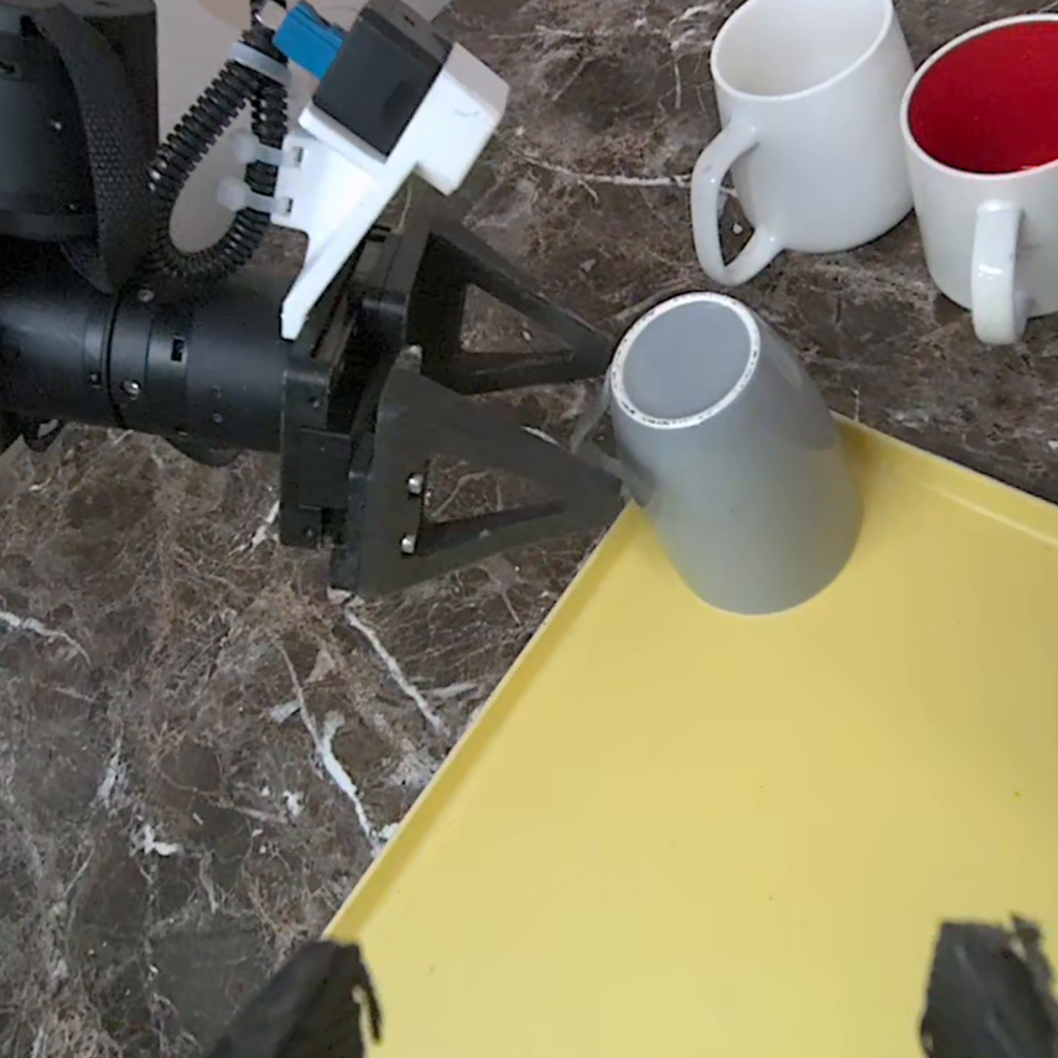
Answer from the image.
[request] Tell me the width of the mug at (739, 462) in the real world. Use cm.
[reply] Around 7.1 cm
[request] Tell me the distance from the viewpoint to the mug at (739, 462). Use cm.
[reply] Around 31.9 cm
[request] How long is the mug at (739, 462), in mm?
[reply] Around 118 mm
